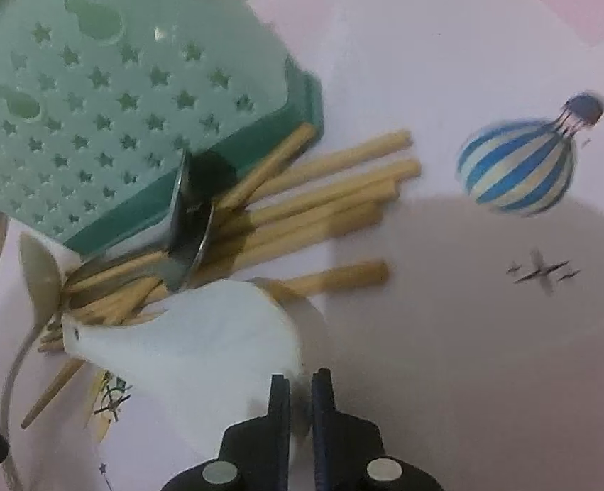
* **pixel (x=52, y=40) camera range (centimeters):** 14
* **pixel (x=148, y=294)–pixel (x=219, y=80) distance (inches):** 4
